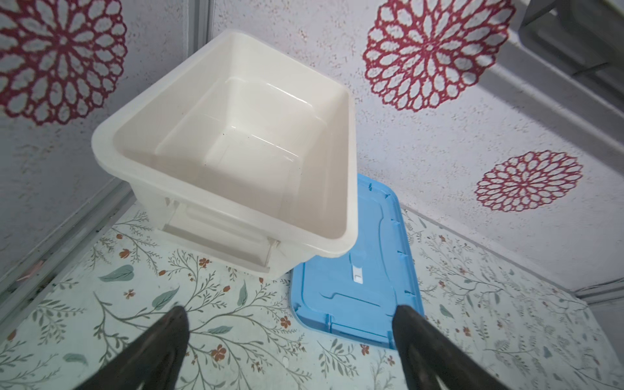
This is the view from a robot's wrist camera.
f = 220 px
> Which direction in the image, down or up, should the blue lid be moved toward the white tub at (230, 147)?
up
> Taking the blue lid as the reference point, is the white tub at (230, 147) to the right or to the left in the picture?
left
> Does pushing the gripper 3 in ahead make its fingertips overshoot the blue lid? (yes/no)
no
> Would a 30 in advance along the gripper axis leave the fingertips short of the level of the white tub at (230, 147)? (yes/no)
no
